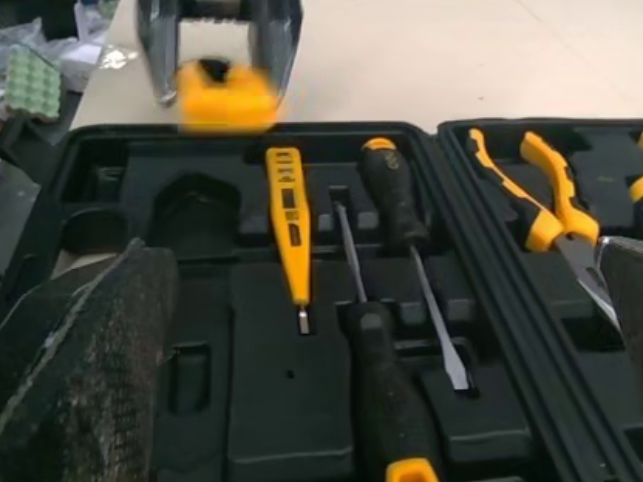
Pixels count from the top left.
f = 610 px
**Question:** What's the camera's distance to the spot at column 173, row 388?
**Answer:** approximately 22 centimeters

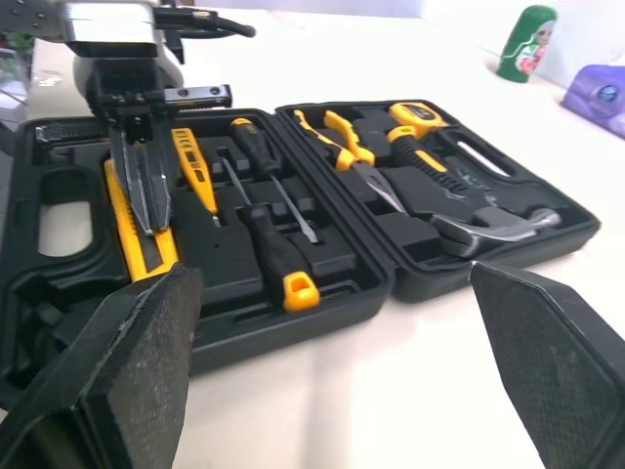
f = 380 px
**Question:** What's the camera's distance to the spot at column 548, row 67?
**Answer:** approximately 66 centimeters

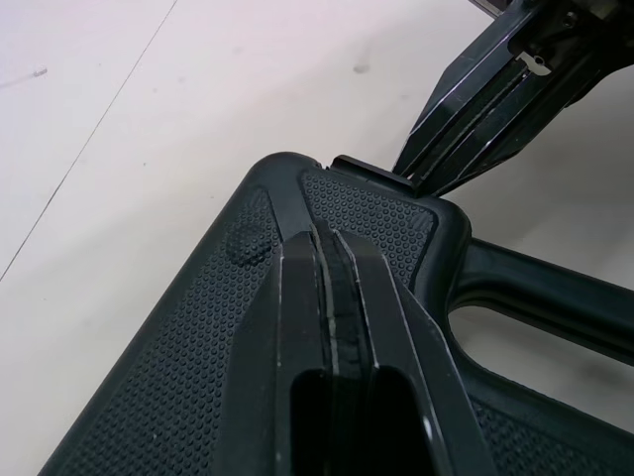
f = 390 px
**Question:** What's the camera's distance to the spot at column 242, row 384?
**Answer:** approximately 6 centimeters

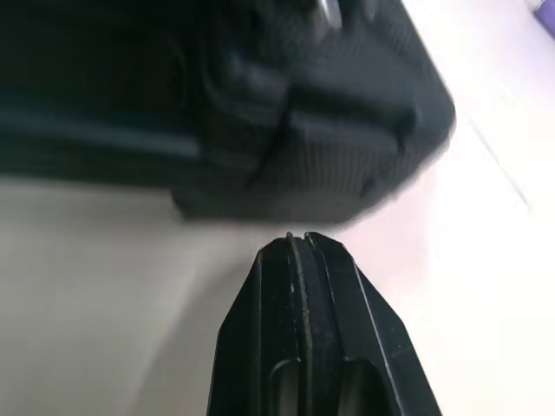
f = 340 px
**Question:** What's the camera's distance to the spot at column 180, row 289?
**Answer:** approximately 9 centimeters

